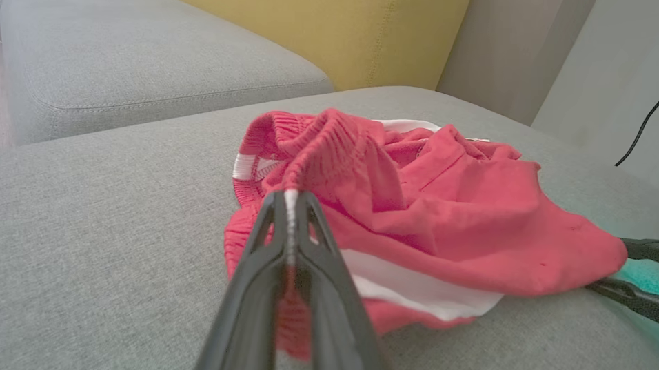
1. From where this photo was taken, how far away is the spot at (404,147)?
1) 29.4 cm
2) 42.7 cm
1) 29.4 cm
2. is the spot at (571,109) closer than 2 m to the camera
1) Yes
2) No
1) Yes
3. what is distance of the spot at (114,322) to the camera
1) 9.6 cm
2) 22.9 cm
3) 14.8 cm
3) 14.8 cm
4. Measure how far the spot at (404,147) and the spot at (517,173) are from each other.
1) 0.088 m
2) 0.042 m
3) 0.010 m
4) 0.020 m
1) 0.088 m
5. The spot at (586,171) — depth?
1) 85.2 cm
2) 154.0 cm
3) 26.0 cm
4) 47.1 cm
4) 47.1 cm
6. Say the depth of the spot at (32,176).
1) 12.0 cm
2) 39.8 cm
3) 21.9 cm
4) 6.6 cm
3) 21.9 cm
